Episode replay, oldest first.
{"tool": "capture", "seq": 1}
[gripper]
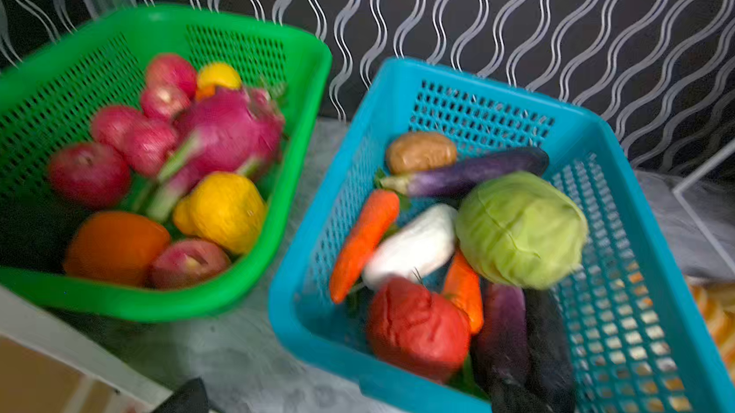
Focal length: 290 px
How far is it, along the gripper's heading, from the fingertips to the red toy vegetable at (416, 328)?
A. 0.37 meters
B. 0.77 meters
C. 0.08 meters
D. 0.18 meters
C

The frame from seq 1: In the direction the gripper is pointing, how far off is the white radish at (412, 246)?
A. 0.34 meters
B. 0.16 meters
B

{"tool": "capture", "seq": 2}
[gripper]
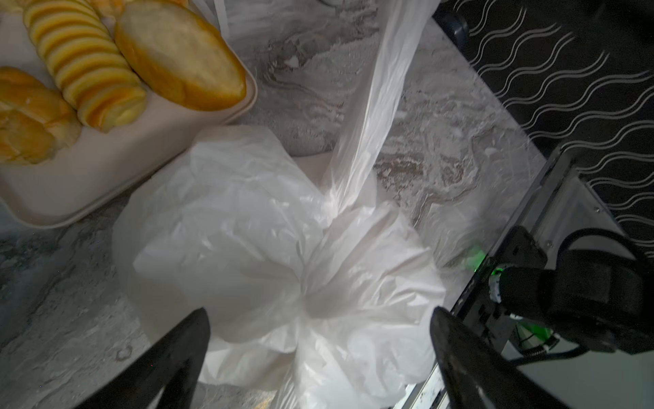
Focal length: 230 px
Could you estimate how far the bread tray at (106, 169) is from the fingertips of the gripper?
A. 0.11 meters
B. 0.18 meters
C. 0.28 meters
C

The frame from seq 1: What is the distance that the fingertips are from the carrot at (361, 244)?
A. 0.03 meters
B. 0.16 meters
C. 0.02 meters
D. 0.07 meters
B

